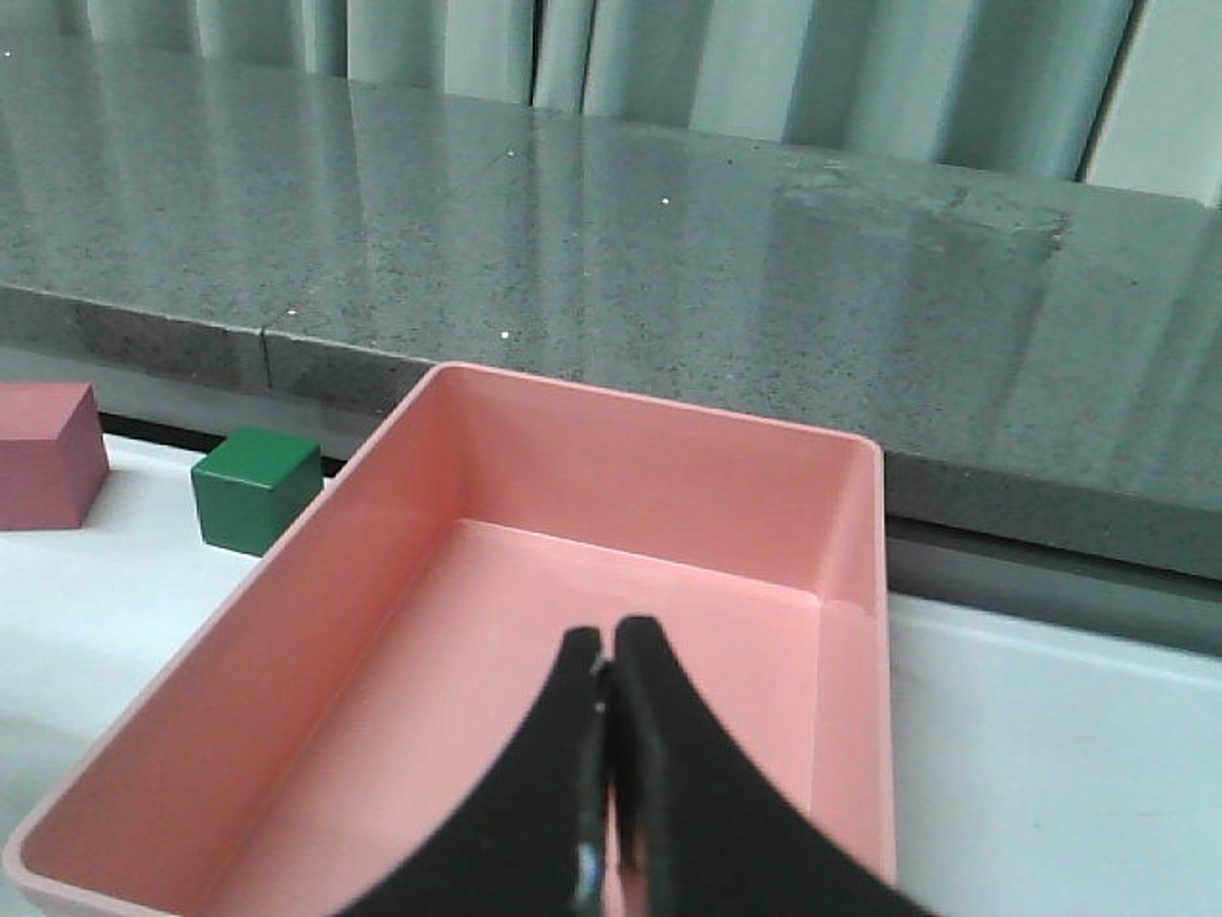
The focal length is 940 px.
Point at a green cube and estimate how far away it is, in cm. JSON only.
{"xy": [256, 482], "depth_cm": 49.5}
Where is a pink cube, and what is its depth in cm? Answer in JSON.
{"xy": [52, 453], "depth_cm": 49.8}
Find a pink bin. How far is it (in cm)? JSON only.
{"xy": [516, 507], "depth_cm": 54.3}
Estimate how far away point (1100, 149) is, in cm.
100.2
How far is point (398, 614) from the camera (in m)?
0.48
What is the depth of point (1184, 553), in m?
0.48
